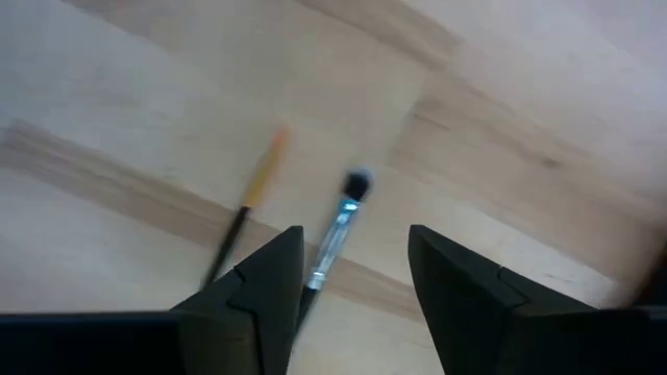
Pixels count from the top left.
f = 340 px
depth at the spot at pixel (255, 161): 13.4 cm.
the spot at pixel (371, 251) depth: 14.8 cm.
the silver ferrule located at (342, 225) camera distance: 14.4 cm.
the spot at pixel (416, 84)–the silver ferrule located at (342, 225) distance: 6.4 cm.
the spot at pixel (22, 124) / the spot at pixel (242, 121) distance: 7.8 cm.
